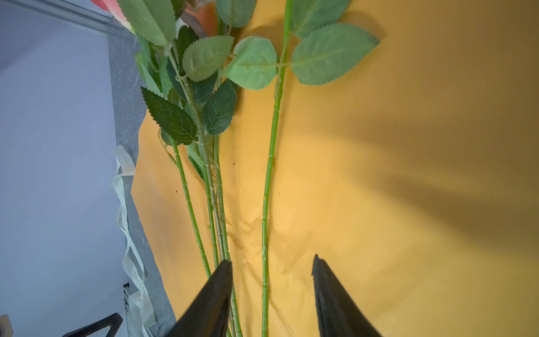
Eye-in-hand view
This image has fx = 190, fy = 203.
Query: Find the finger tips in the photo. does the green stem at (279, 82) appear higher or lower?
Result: Higher.
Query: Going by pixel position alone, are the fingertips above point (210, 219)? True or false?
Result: False.
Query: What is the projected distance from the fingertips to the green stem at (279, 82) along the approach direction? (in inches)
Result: 4.1 in.
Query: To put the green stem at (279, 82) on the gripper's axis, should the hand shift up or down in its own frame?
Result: Up.
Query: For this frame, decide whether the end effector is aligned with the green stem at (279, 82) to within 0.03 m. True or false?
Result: False.
